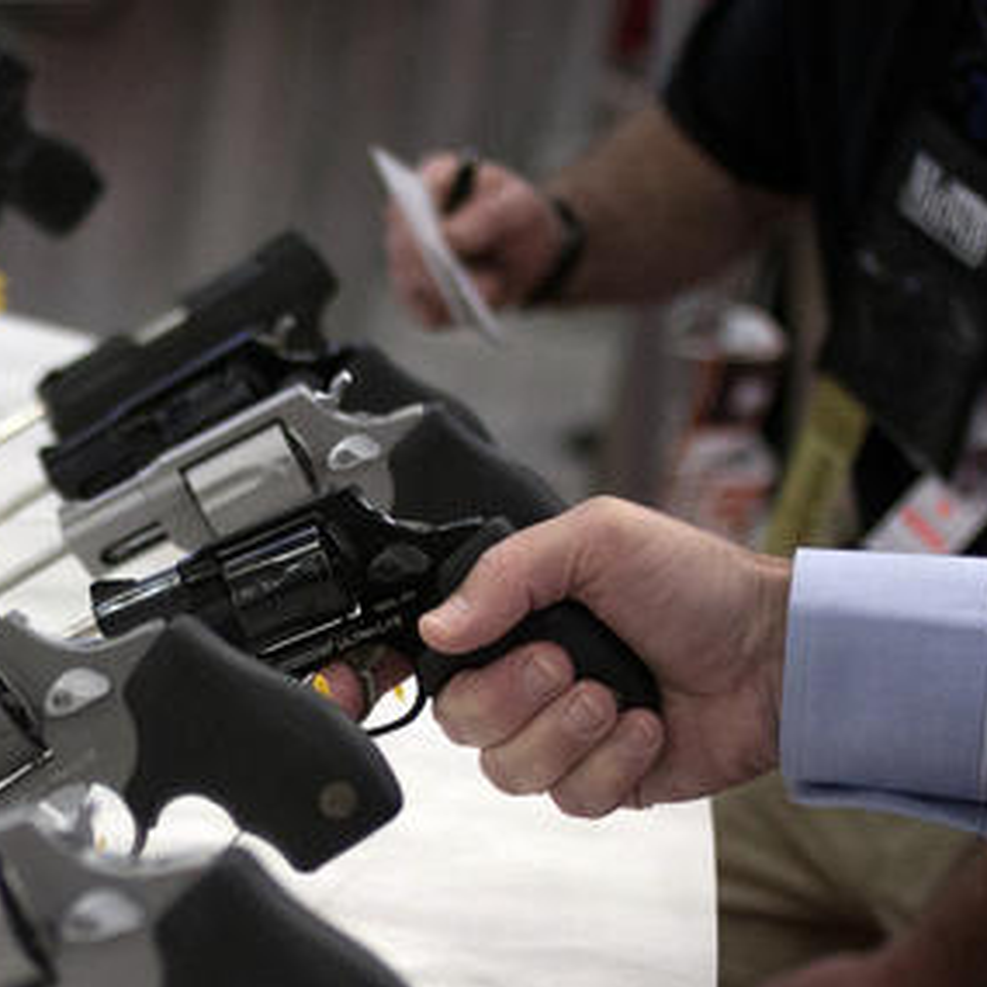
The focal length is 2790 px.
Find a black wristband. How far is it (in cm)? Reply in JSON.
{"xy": [562, 254], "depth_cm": 149.6}
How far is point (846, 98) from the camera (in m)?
1.338
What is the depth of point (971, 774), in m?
0.961
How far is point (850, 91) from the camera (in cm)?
133.4
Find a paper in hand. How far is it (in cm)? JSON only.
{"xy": [438, 247], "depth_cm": 133.1}
